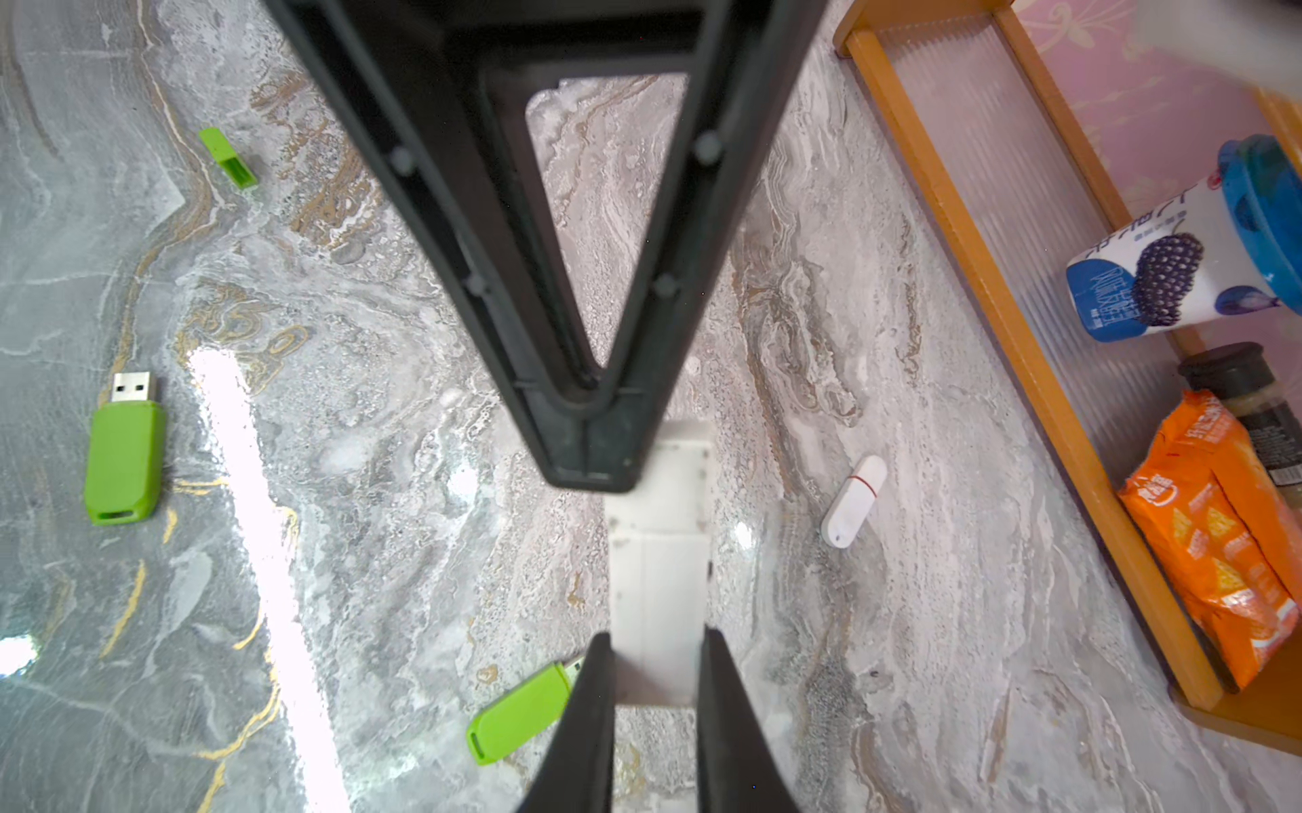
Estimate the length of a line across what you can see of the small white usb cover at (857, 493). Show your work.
Actual span: about 5.8 cm
Endpoints: (830, 544), (878, 456)
Span in pixels = sqrt((878 - 830)^2 + (544 - 456)^2) = 100 px
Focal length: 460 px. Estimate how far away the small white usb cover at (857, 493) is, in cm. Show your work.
Depth = focal length * actual span / span in pixels = 460 * 5.8 / 100 = 26.7 cm
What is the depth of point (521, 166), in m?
0.074
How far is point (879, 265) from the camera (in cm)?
31.5
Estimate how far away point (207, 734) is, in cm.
17.1
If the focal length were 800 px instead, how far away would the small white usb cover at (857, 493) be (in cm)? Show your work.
Depth = focal length * actual span / span in pixels = 800 * 5.8 / 100 = 46.4 cm
